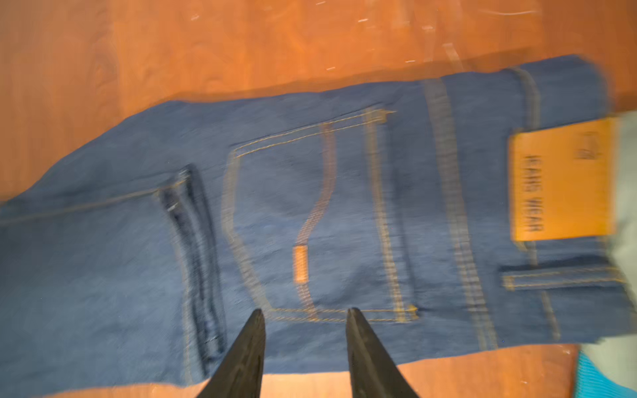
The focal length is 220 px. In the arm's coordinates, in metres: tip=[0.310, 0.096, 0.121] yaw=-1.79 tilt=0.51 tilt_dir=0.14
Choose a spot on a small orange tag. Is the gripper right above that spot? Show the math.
Small orange tag: pixel (300, 264)
Where the gripper would land: (326, 258)
Gap right in the image ≈ -0.024 m
Gap up in the image ≈ -0.006 m
Image right, in the arm's axes = (cos(yaw), sin(yaw)) = (cos(-1.79), sin(-1.79)) = (-0.217, -0.976)
Image up, in the arm's axes = (-sin(yaw), cos(yaw)) = (0.976, -0.217)
Move = gap right · image right + gap up · image up = -0.024 · (-0.217, -0.976) + (-0.006) · (0.976, -0.217) = (-0.001, 0.025) m
Target = tip + move = (0.310, 0.096) + (-0.001, 0.025) = (0.309, 0.121) m
Length of the move = √((-0.001)² + 0.025²) = 0.025 m
Lined up (within 0.02 m)? 0.025 ≥ 0.02, so no
